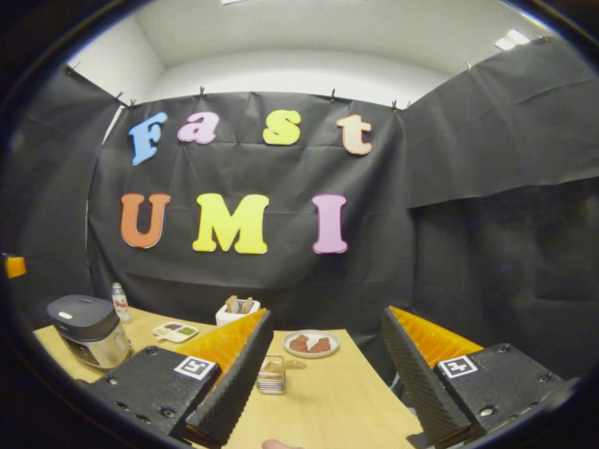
(1) Which of the chopstick holder @ 271,376 and point 402,236 is at the greater distance from the camera?
Solution: Point 402,236.
(2) From the camera, how far is point 144,212?
Solution: 90.2 cm.
(3) Point 286,91 and point 230,301: which is further from the camera?
Solution: Point 286,91.
(4) Distance of point 459,122 from the lens?
Solution: 67.9 cm.
(5) distance from camera to point 310,247?
Solution: 99.1 cm.
(6) Report the depth value at point 389,184.
Solution: 105.6 cm.
